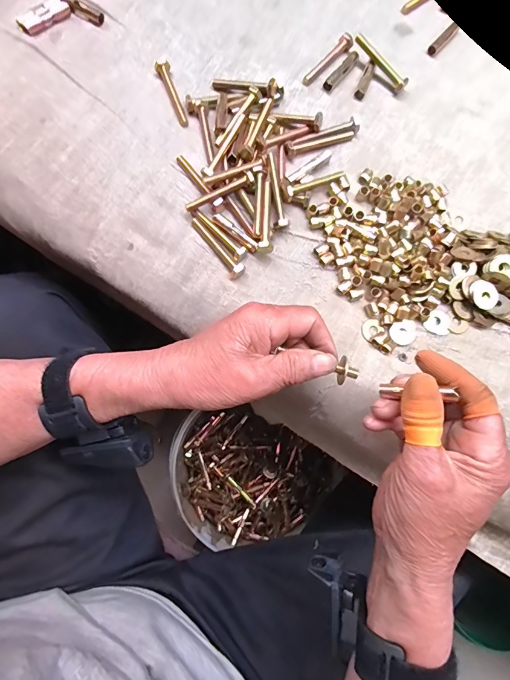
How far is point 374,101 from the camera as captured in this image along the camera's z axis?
34.7cm

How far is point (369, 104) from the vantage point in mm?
346

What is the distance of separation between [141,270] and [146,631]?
1.004 ft

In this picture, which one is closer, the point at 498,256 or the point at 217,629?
the point at 498,256

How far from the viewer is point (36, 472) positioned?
1.047 ft

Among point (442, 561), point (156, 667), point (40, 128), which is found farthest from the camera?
point (40, 128)

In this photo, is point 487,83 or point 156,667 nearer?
point 156,667

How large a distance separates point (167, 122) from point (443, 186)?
0.269m

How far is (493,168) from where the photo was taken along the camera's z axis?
341 mm

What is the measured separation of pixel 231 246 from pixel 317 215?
0.275 feet

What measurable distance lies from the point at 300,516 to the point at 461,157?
536 mm

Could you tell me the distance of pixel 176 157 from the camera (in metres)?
0.332

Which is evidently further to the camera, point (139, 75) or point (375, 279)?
point (139, 75)

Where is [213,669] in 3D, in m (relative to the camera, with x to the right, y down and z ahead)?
(-0.038, 0.295, 0.319)

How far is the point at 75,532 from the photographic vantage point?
34.3 centimetres

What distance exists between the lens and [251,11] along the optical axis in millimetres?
373

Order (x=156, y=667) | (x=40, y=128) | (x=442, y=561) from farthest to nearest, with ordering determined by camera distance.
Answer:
(x=40, y=128) → (x=156, y=667) → (x=442, y=561)

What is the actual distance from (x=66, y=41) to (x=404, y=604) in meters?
0.553

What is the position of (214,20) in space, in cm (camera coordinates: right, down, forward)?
(-4.2, -33.1, 36.9)

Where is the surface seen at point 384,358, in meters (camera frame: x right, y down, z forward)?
(0.111, 0.016, 0.304)

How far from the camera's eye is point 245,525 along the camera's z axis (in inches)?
22.88

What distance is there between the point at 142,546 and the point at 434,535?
328 millimetres

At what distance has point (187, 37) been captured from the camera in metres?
0.362
